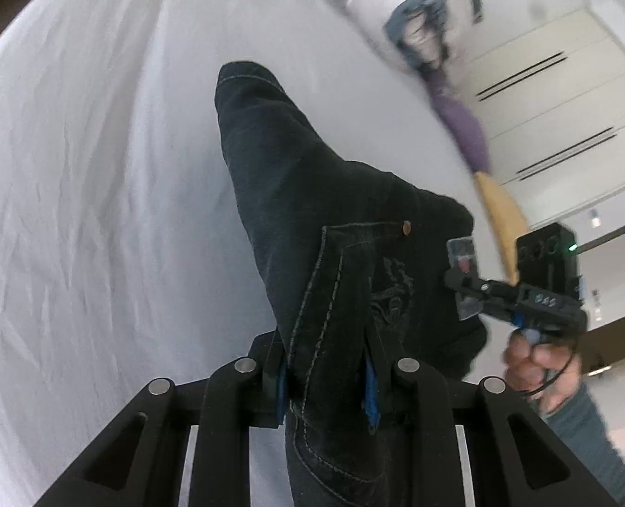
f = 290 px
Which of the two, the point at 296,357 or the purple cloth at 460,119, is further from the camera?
purple cloth at 460,119
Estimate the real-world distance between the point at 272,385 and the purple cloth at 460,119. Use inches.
41.3
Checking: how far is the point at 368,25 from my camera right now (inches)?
22.4
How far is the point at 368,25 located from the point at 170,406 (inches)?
32.8
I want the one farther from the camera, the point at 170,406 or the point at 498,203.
point at 498,203
